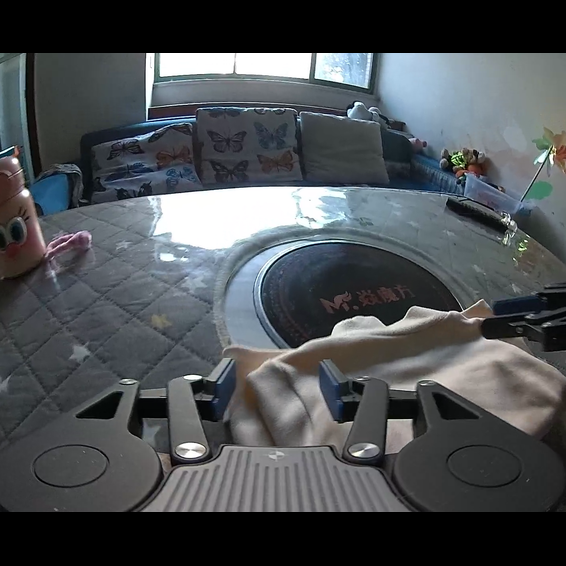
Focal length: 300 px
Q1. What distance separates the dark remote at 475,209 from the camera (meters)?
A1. 0.580 m, roughly.

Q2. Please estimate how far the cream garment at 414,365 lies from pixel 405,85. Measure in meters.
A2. It's about 2.814 m.

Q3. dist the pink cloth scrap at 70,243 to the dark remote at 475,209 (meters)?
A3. My estimate is 0.786 m.

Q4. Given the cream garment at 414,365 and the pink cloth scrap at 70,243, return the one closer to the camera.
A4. The cream garment, it seems.

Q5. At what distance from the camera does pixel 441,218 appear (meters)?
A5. I'd say 0.533 m.

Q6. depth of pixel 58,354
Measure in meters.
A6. Its depth is about 0.195 m.

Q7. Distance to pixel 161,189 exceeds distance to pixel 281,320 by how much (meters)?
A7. Roughly 1.111 m.

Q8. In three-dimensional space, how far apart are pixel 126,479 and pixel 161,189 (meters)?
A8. 1.546 m or so.

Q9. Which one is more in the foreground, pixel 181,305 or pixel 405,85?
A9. It's pixel 181,305.

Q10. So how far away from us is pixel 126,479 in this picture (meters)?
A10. Approximately 0.043 m.

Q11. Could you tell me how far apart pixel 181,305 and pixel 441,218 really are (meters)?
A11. About 0.520 m apart.

